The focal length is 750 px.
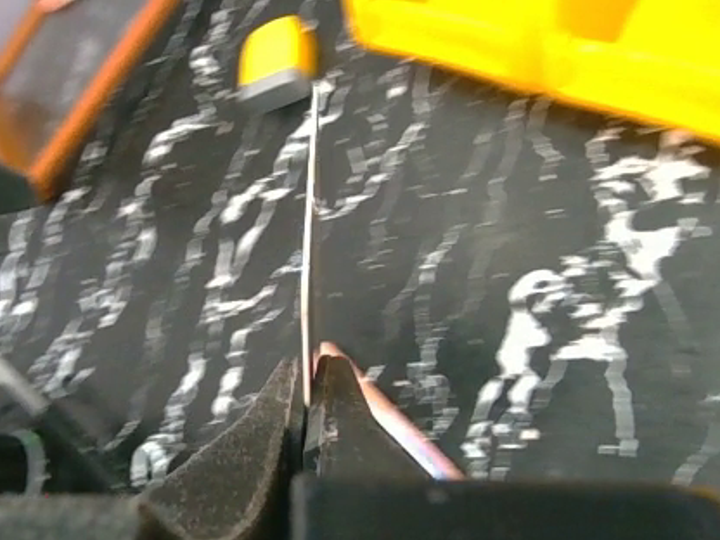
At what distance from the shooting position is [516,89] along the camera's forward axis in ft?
1.251

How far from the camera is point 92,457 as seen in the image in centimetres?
50.4

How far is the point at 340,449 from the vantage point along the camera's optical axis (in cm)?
9.4

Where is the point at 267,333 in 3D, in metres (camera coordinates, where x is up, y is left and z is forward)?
(-0.037, 0.054, 0.438)

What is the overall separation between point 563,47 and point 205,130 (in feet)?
0.932

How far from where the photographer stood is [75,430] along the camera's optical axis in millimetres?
526

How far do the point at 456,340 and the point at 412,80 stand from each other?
0.153 meters

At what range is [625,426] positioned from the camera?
307 mm

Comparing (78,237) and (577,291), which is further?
(78,237)

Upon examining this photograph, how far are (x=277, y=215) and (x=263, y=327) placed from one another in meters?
0.070

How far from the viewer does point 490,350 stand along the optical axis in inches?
13.85

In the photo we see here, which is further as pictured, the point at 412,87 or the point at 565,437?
the point at 412,87

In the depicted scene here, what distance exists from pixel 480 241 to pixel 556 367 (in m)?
0.075

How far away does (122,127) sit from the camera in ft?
1.924

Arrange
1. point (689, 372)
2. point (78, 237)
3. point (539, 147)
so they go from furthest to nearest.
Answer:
point (78, 237) → point (539, 147) → point (689, 372)

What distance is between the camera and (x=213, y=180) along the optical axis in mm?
503

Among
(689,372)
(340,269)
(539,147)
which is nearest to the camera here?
(689,372)

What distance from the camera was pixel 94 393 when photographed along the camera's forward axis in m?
0.522

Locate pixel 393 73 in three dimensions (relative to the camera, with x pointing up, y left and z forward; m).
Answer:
(0.112, -0.019, 0.432)

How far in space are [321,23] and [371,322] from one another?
206 millimetres

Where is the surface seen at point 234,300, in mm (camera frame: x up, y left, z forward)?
(-19, 77, 461)

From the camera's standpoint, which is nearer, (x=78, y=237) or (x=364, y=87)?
(x=364, y=87)

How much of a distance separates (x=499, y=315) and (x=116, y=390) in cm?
28.4
